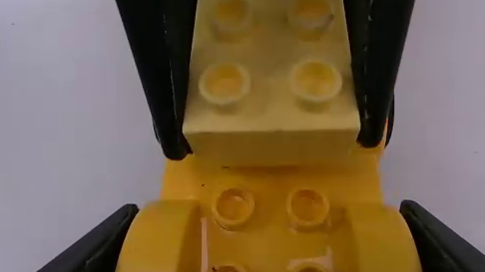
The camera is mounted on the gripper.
What is the Euclidean distance from the gripper fingertips to the yellow block at (271, 98)? (in mm) Number only.
35
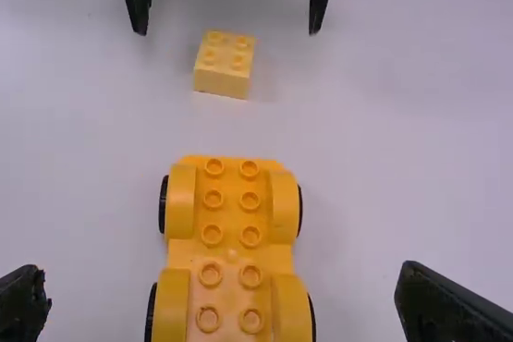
What is the Euclidean distance from the gripper fingertips to the pale yellow block at (226, 54)? (in mm) Number only.
150
